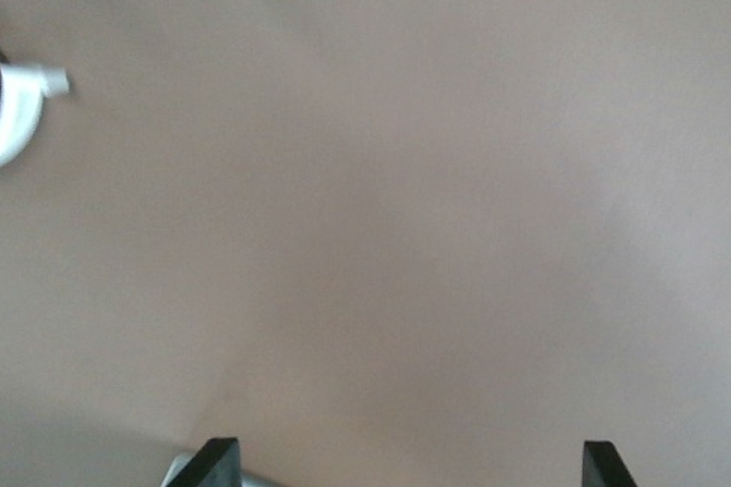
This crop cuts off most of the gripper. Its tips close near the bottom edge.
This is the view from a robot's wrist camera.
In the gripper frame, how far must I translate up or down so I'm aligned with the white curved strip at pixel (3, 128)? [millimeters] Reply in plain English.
The up/down offset of the white curved strip at pixel (3, 128) from the tool axis, in the gripper frame, is 124 mm up.
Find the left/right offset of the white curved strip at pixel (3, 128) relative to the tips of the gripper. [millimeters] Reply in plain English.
Measured sideways from the fingers, the position of the white curved strip at pixel (3, 128) is 274 mm left.
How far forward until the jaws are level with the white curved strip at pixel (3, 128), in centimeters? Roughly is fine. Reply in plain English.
Counting only the direction the gripper points, the white curved strip at pixel (3, 128) is ahead of the jaw tips by 21 cm.
